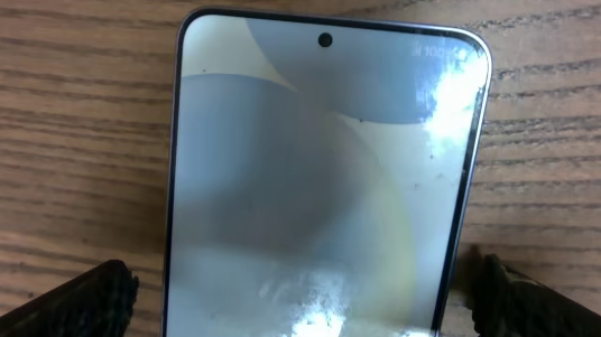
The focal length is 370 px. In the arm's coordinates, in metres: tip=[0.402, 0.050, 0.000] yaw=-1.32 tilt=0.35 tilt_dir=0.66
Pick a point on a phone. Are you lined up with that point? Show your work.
Phone: pixel (320, 172)
Spot straight below the gripper: (305, 277)
Error right in the picture: about 0.004 m
Error up in the picture: about 0.028 m
Picture right, in the arm's axes = (cos(yaw), sin(yaw)) = (cos(-1.32), sin(-1.32)) = (0.248, -0.969)
Picture up, in the arm's axes = (-sin(yaw), cos(yaw)) = (0.969, 0.248)
Move = error right * picture right + error up * picture up = 0.004 * (0.248, -0.969) + 0.028 * (0.969, 0.248) = (0.028, 0.003) m
Goal = tip + move = (0.402, 0.050) + (0.028, 0.003) = (0.430, 0.053) m
Distance to move = sqrt(0.028^2 + 0.003^2) = 0.028 m
Lined up (within 0.02 m)? 0.028 >= 0.02, so no
